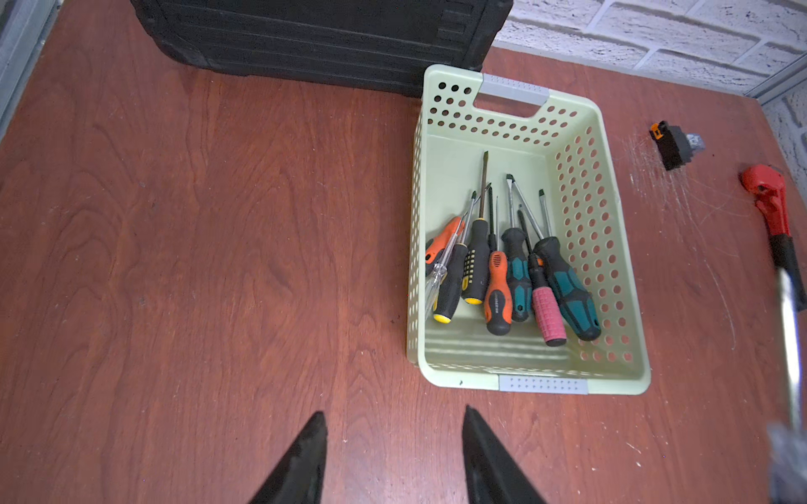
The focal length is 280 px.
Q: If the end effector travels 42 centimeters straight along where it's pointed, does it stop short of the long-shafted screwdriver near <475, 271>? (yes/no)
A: no
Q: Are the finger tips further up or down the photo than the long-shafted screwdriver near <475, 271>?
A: down
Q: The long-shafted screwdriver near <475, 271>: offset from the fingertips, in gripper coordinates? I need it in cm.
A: 8.4 centimeters right, 6.7 centimeters down and 20.6 centimeters forward
